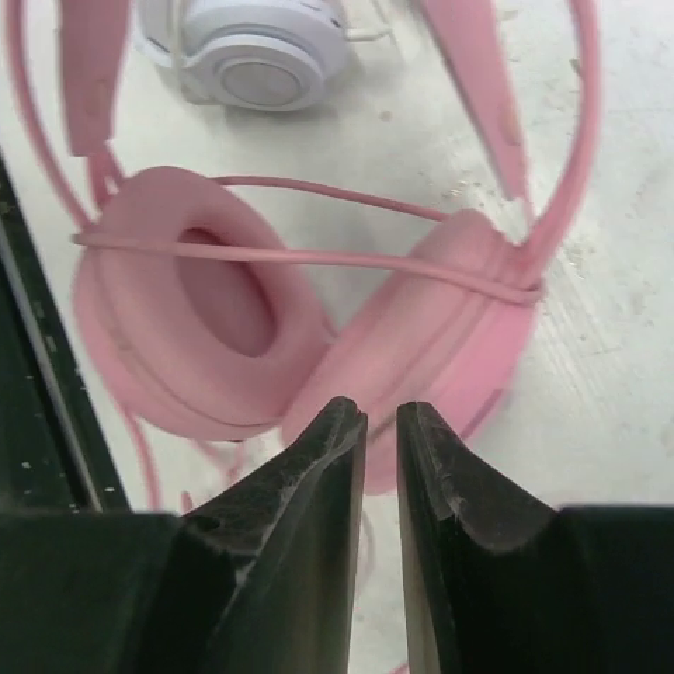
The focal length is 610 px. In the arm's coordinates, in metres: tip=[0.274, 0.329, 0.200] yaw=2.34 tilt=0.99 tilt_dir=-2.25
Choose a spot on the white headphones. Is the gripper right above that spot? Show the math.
White headphones: pixel (252, 55)
Spot straight below the gripper: (400, 408)
Offset right in the image ≈ -0.091 m
Offset up in the image ≈ 0.174 m
Image right, in the arm's axes = (cos(yaw), sin(yaw)) = (cos(2.34), sin(2.34)) = (-0.696, 0.718)
Image up, in the arm's axes = (-sin(yaw), cos(yaw)) = (-0.718, -0.696)
Move = offset right * image right + offset up * image up = -0.091 * (-0.696, 0.718) + 0.174 * (-0.718, -0.696) = (-0.062, -0.186) m
Target = tip + move = (0.274, 0.329) + (-0.062, -0.186) = (0.212, 0.143) m
Distance to move = sqrt((-0.062)^2 + (-0.186)^2) = 0.196 m
Lined up (within 0.02 m)? 0.196 >= 0.02, so no
